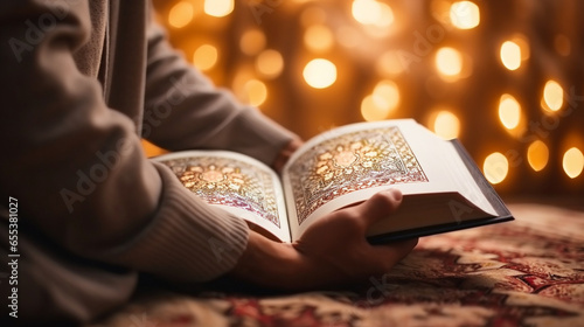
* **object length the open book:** 30.0 centimetres
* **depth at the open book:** 76.1 centimetres
